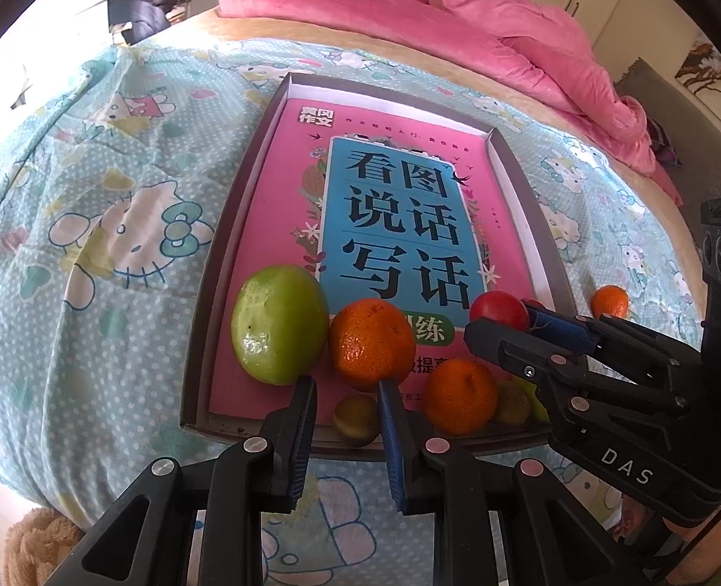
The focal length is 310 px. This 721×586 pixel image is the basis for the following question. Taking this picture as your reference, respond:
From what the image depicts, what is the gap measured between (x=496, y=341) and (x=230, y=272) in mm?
137

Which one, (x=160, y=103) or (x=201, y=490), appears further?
(x=160, y=103)

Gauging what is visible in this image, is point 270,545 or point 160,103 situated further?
point 160,103

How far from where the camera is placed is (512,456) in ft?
0.502

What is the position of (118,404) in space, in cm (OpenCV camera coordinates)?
(-11.9, 5.4, 11.1)

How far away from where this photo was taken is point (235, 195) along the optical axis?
0.517 ft

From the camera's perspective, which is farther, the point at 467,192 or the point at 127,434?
the point at 467,192

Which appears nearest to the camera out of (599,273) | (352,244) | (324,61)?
(352,244)

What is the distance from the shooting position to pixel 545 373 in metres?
0.100

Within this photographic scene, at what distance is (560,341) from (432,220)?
123mm

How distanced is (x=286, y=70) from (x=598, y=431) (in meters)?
0.424

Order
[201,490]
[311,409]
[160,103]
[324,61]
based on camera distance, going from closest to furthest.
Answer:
[201,490], [311,409], [160,103], [324,61]

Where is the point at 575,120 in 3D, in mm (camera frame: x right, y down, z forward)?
(600, -485, 608)

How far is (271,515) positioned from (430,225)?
0.203 metres

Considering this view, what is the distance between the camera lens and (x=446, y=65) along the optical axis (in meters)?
0.482

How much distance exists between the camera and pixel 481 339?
13.3 centimetres

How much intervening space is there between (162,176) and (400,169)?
188 millimetres

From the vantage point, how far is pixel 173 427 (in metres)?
0.117

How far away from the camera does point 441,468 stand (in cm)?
6.8

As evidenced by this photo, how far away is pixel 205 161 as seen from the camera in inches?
7.64

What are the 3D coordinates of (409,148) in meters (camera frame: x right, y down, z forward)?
(0.045, -0.132, 0.259)

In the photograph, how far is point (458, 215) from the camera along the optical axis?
0.752 feet

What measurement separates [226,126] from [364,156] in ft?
0.397
